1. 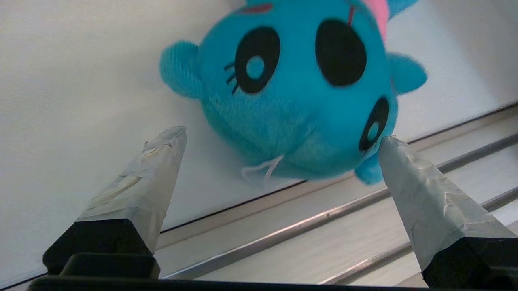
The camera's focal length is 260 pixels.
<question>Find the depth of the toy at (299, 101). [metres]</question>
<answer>0.126 meters</answer>
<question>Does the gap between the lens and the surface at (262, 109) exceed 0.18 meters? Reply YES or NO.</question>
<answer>NO</answer>
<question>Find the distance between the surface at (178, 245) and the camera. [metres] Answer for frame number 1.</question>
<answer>0.177 meters</answer>
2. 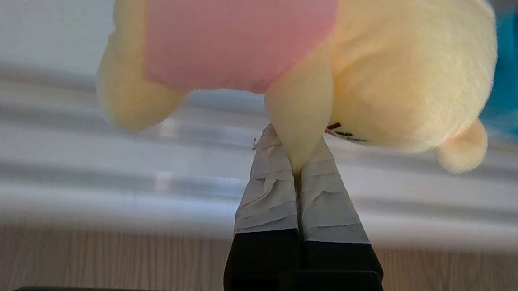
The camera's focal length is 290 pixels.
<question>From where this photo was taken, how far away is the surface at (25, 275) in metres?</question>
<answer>0.239 meters</answer>
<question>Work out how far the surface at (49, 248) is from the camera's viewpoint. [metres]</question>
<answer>0.235 meters</answer>
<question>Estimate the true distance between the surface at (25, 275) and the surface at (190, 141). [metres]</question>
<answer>0.174 meters</answer>
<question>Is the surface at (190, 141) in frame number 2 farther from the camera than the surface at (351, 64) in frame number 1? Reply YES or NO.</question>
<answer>YES</answer>
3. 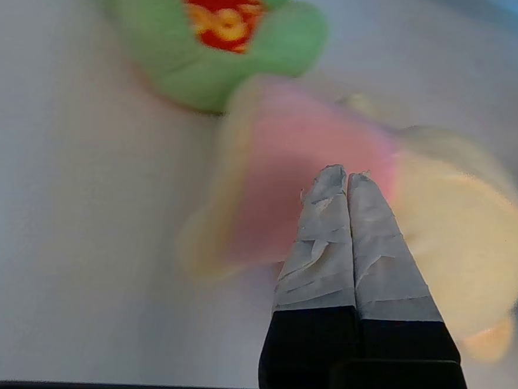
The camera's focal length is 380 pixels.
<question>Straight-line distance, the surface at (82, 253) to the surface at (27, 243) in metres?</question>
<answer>0.025 meters</answer>
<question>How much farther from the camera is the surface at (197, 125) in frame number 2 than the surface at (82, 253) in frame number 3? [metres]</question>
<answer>0.034 meters</answer>
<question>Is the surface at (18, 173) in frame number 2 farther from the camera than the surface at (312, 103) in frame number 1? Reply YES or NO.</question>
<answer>YES</answer>
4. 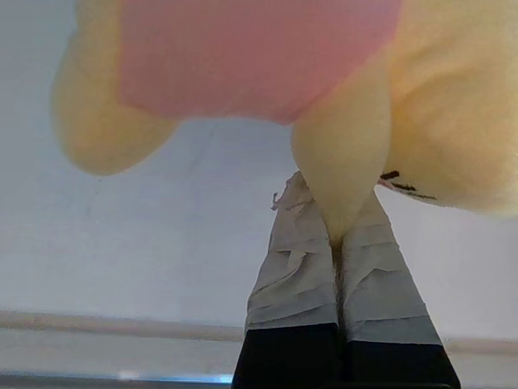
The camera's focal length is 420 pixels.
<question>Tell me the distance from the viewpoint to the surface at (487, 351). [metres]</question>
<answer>0.226 meters</answer>
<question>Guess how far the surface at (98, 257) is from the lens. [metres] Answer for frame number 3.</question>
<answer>0.201 meters</answer>
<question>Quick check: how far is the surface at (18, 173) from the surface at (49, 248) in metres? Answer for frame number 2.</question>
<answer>0.067 meters</answer>
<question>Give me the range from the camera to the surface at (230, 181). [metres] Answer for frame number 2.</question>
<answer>0.234 meters</answer>
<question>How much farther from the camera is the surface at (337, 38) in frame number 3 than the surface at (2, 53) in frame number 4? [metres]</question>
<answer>0.134 meters</answer>
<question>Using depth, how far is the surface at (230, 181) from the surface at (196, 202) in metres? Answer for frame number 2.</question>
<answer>0.035 meters</answer>
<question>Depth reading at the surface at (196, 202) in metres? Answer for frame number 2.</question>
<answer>0.241 meters</answer>
